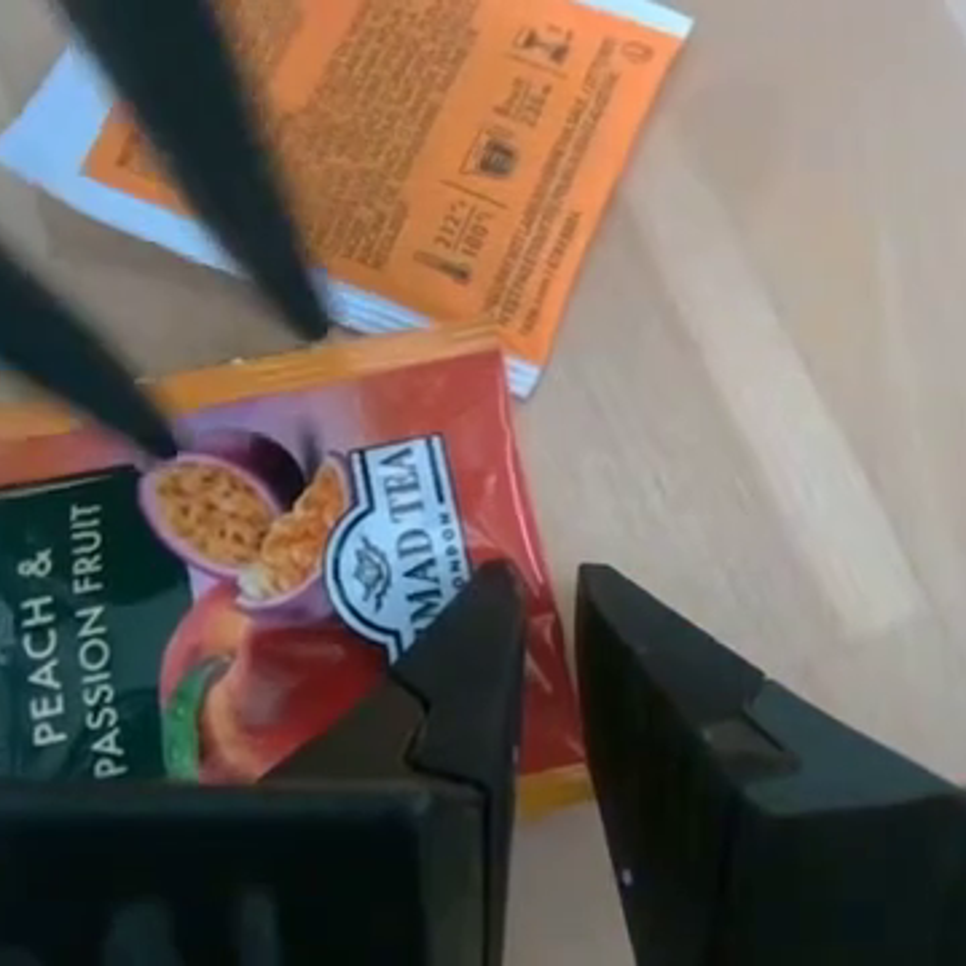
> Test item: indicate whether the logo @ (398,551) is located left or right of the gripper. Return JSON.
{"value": "left"}
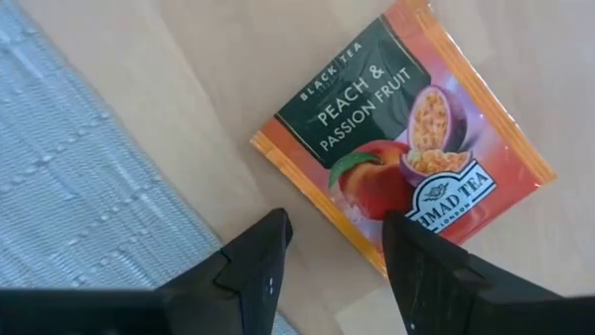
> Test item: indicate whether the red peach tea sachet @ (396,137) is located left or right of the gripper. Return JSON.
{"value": "right"}
